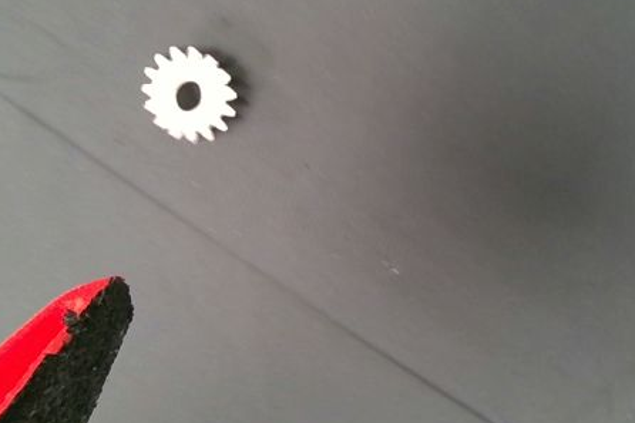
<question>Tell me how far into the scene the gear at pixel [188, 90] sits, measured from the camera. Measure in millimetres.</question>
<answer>251 mm</answer>
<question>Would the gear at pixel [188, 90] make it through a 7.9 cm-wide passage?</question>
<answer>Yes</answer>
